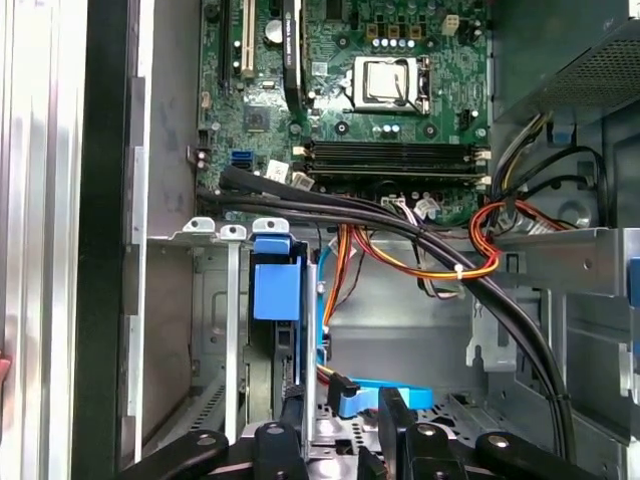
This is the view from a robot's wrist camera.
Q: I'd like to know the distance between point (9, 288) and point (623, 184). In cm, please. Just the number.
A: 52.9
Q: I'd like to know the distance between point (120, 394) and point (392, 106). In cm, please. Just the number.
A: 28.4
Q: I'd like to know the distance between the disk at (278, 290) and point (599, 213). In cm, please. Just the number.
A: 30.6
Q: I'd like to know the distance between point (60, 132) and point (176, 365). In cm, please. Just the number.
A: 23.3
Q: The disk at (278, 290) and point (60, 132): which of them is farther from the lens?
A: point (60, 132)
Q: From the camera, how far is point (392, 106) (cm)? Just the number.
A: 33.5
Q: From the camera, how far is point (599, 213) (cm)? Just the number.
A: 34.0
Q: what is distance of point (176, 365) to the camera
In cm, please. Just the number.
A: 28.7
